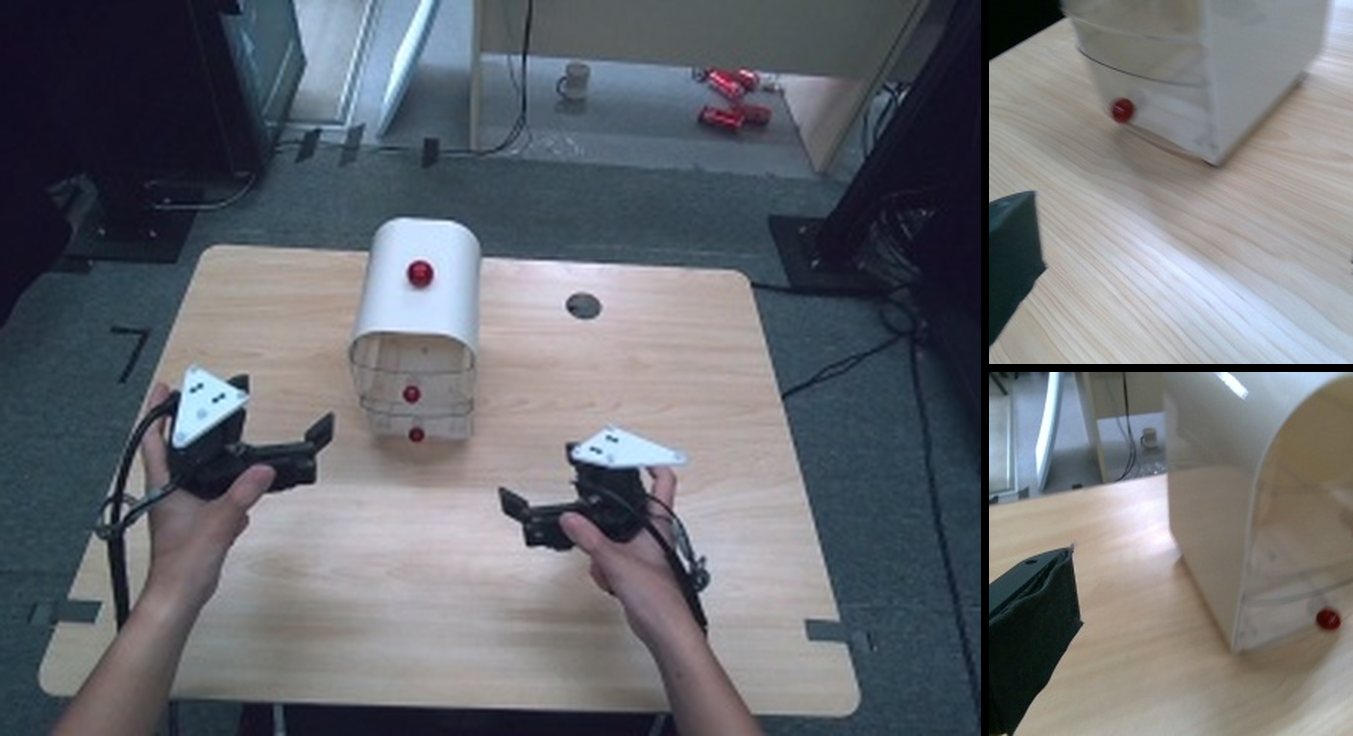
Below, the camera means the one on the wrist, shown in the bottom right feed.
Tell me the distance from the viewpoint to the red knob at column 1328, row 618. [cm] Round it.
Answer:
24 cm.
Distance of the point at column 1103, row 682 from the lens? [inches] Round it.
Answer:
10 in.
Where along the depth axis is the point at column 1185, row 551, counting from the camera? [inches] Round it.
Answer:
12 in.
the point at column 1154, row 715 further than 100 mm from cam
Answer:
Yes.
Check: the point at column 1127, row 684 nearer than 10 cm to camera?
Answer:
No.
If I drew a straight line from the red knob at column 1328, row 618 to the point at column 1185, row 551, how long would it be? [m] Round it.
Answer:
0.14 m.
